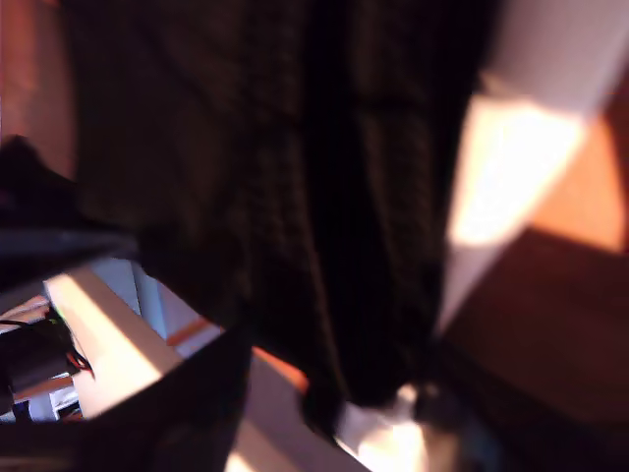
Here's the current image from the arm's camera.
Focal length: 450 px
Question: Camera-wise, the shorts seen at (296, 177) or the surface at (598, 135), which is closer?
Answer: The surface at (598, 135).

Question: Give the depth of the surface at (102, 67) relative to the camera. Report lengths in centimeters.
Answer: About 25.2 cm.

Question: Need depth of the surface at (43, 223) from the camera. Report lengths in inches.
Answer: About 8.8 in.

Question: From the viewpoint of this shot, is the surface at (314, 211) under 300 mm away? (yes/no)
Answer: Yes.

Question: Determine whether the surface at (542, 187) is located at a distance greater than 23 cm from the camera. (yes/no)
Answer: No.

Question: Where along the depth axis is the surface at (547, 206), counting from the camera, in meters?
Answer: About 0.097 m.

